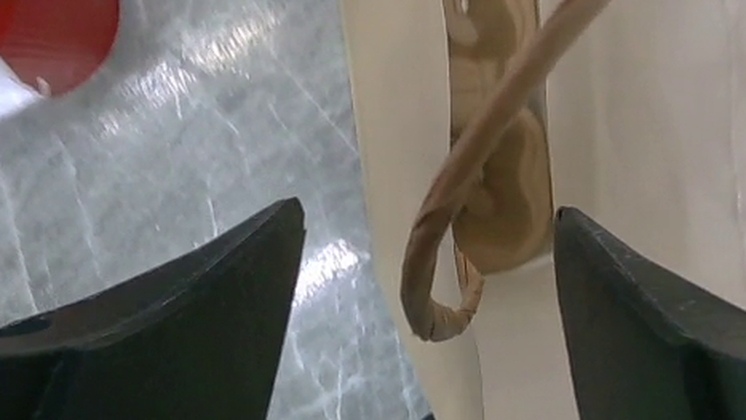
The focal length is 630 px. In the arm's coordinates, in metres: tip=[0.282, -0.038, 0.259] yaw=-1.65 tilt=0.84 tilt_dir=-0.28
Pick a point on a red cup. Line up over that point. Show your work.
Red cup: at (47, 11)
Where the gripper would land: (358, 146)
Error right in the image ≈ -0.134 m
Error up in the image ≈ 0.063 m
Image right, in the arm's axes = (cos(yaw), sin(yaw)) = (cos(-1.65), sin(-1.65)) = (-0.079, -0.997)
Image up, in the arm's axes = (-sin(yaw), cos(yaw)) = (0.997, -0.079)
Move = error right × image right + error up × image up = -0.134 × (-0.079, -0.997) + 0.063 × (0.997, -0.079) = (0.073, 0.129) m
New position = tip + move = (0.282, -0.038) + (0.073, 0.129) = (0.355, 0.091) m
Length of the move = √(0.073² + 0.129²) = 0.148 m
Lined up to begin with (within 0.02 m)? 0.148 ≥ 0.02, so no
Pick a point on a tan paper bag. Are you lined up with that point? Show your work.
Tan paper bag: at (706, 109)
Where the gripper would land: (358, 146)
Error right in the image ≈ 0.111 m
Error up in the image ≈ 0.027 m
Image right, in the arm's axes = (cos(yaw), sin(yaw)) = (cos(-1.65), sin(-1.65)) = (-0.079, -0.997)
Image up, in the arm's axes = (-sin(yaw), cos(yaw)) = (0.997, -0.079)
Move = error right × image right + error up × image up = 0.111 × (-0.079, -0.997) + 0.027 × (0.997, -0.079) = (0.018, -0.113) m
New position = tip + move = (0.282, -0.038) + (0.018, -0.113) = (0.300, -0.151) m
Length of the move = √(0.018² + (-0.113)²) = 0.114 m
Lined up (within 0.02 m)? 0.114 ≥ 0.02, so no
